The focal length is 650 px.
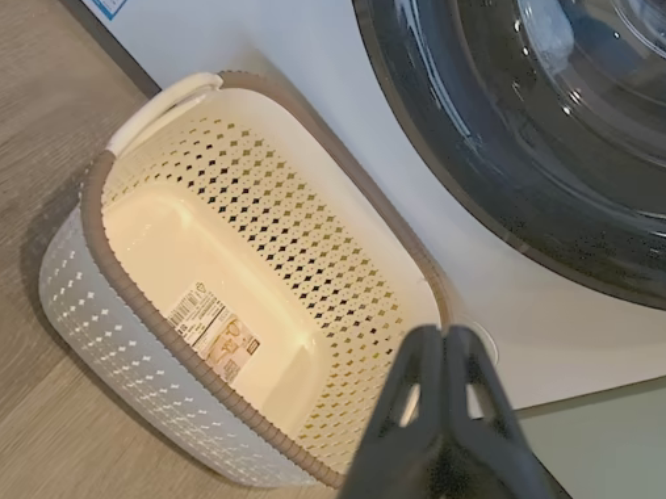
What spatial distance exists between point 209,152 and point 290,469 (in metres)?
0.27

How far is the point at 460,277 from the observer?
22.27 inches

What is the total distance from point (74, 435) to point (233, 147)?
0.24 meters

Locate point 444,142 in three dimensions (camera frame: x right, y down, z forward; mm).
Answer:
(79, -75, 450)

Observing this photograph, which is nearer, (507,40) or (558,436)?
(507,40)

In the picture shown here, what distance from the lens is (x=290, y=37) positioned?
49.9cm

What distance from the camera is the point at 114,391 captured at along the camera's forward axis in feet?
1.64

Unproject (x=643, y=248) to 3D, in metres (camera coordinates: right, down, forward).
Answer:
(0.216, 0.000, 0.424)

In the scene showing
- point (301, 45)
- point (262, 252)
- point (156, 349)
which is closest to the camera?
point (156, 349)

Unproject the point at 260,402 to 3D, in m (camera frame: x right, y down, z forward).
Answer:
(-0.060, 0.132, 0.569)

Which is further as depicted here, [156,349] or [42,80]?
[42,80]

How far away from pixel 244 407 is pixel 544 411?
357 millimetres

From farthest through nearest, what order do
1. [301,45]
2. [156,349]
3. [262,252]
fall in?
1. [262,252]
2. [301,45]
3. [156,349]

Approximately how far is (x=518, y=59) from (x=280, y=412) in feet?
1.16

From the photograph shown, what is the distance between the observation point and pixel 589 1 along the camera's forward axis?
39.6 cm

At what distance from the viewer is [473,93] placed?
0.43 metres

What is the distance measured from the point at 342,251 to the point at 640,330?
0.871 feet

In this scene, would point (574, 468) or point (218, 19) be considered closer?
point (218, 19)

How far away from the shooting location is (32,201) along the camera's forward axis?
1.694 feet

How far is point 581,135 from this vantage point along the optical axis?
43.0 centimetres

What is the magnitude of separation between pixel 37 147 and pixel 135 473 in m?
0.26

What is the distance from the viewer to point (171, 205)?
582 mm

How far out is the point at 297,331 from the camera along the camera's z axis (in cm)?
61.7
